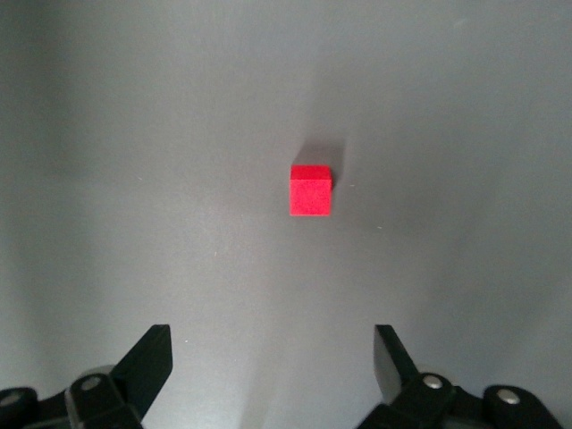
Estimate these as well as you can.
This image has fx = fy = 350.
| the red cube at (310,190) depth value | 287 millimeters |
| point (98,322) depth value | 432 millimeters |
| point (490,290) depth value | 379 millimeters |
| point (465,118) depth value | 295 millimeters |
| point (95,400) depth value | 97 millimeters |
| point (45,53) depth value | 286 millimeters |
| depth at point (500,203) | 330 millimeters |
